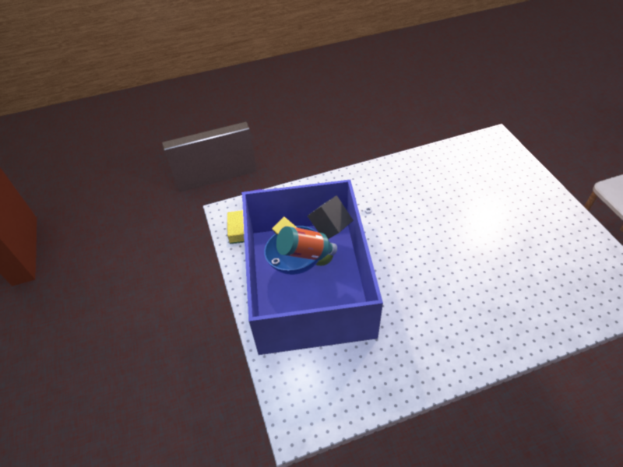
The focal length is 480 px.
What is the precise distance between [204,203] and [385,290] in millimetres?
1747

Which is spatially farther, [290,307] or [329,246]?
[290,307]

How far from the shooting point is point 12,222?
241.0 cm

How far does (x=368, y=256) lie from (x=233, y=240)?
442 mm

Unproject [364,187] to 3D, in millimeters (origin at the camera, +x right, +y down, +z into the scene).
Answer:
(168, -146, 1537)

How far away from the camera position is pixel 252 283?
1180 mm

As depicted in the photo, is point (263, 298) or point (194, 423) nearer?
point (263, 298)

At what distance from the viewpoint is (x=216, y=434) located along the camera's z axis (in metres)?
1.96

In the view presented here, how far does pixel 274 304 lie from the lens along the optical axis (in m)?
1.27

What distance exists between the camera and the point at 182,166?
272.8 cm

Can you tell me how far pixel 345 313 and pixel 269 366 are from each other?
24.4 centimetres

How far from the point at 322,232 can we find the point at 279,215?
0.19 metres

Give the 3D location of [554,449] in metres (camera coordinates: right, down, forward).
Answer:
(0.945, 0.842, 1.872)

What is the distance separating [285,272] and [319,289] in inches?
5.34

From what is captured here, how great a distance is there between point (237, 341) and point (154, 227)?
888mm

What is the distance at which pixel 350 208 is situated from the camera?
1332 millimetres

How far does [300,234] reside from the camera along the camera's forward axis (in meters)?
1.12

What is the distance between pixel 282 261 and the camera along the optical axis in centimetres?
129.0

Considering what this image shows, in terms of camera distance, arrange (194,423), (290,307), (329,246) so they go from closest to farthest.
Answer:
1. (329,246)
2. (290,307)
3. (194,423)

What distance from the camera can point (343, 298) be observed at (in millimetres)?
1274

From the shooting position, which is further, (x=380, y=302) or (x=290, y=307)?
(x=290, y=307)

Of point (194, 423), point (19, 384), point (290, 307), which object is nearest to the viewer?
point (290, 307)

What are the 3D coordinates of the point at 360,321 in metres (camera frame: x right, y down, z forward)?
(0.115, 0.206, 1.121)
